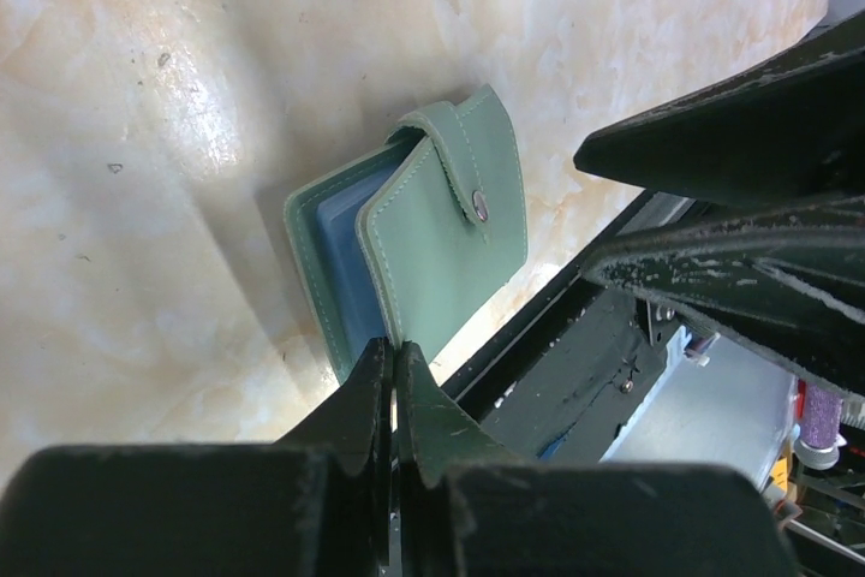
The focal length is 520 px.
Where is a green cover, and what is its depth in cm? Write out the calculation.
Position in the image: (446, 255)
Edges: (386, 144), (453, 335)
Apparent size = √((453 − 386)² + (335 − 144)²) = 202 px
Real size ≈ 6.3 cm
Depth = focal length × real size / apparent size = 520 × 6.3 / 202 = 16.2 cm
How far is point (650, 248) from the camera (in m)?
0.12
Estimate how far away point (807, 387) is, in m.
0.71
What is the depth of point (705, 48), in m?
0.31
